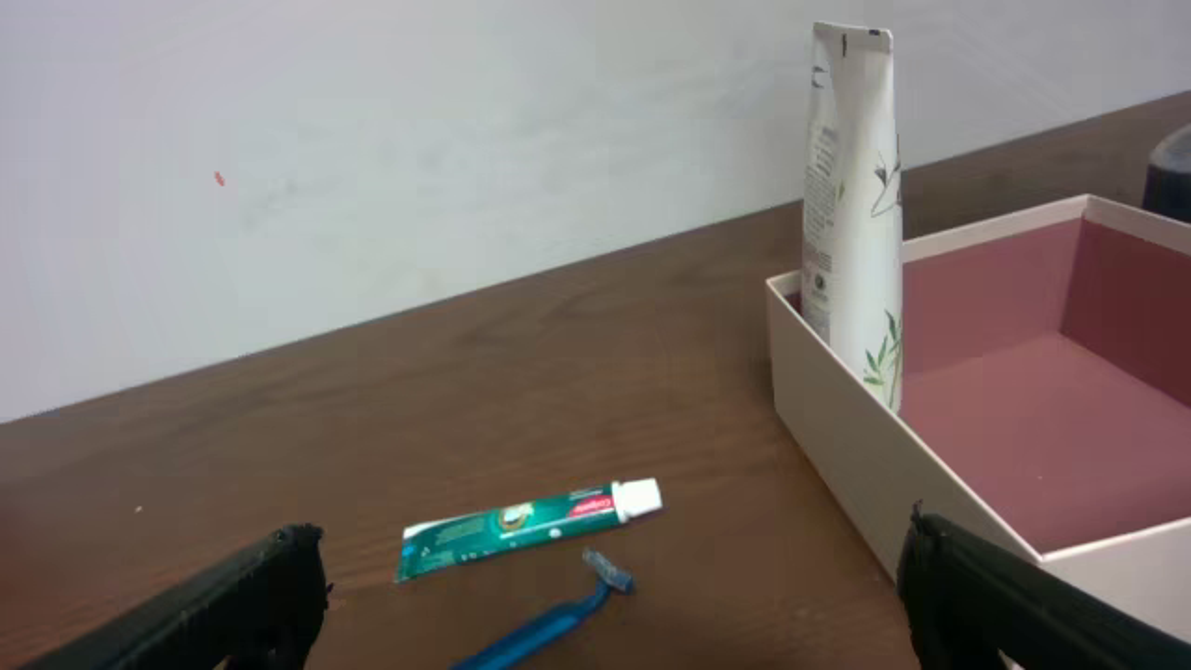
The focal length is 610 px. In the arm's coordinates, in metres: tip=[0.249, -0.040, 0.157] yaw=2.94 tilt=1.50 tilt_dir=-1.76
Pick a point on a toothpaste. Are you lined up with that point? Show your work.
Toothpaste: pixel (456, 540)
Going straight down, the gripper lands: below the picture
Error right in the picture ≈ -0.106 m
Error up in the picture ≈ 0.157 m
Picture right, in the arm's axes = (cos(yaw), sin(yaw)) = (cos(2.94), sin(2.94)) = (-0.980, 0.200)
Picture up, in the arm's axes = (-sin(yaw), cos(yaw)) = (-0.200, -0.980)
Move = error right * picture right + error up * picture up = -0.106 * (-0.980, 0.200) + 0.157 * (-0.200, -0.980) = (0.072, -0.175) m
New position = tip + move = (0.249, -0.040) + (0.072, -0.175) = (0.321, -0.215) m
Distance to move = sqrt(0.072^2 + (-0.175)^2) = 0.189 m
Lined up (within 0.02 m)? 0.189 >= 0.02, so no
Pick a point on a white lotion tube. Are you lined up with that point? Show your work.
White lotion tube: pixel (853, 160)
Going straight down, the gripper lands: below the picture
Error right in the picture ≈ 0.102 m
Error up in the picture ≈ 0.172 m
Picture right, in the arm's axes = (cos(yaw), sin(yaw)) = (cos(2.94), sin(2.94)) = (-0.980, 0.200)
Picture up, in the arm's axes = (-sin(yaw), cos(yaw)) = (-0.200, -0.980)
Move = error right * picture right + error up * picture up = 0.102 * (-0.980, 0.200) + 0.172 * (-0.200, -0.980) = (-0.134, -0.148) m
New position = tip + move = (0.249, -0.040) + (-0.134, -0.148) = (0.115, -0.188) m
Distance to move = sqrt((-0.134)^2 + (-0.148)^2) = 0.200 m
Lined up (within 0.02 m)? 0.200 >= 0.02, so no
